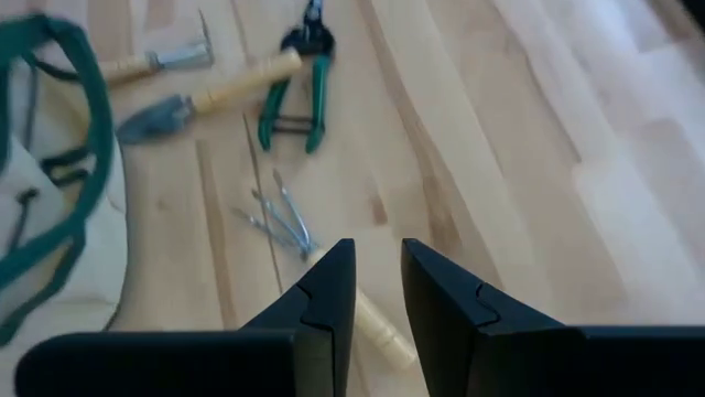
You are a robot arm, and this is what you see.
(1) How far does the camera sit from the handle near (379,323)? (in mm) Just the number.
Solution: 224
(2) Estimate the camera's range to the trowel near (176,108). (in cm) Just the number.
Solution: 29
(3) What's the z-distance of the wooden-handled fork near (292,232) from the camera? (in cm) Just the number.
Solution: 26
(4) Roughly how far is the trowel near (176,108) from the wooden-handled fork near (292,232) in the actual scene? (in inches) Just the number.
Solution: 6
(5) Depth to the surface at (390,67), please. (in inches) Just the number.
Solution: 12
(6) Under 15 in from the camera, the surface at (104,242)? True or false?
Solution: true
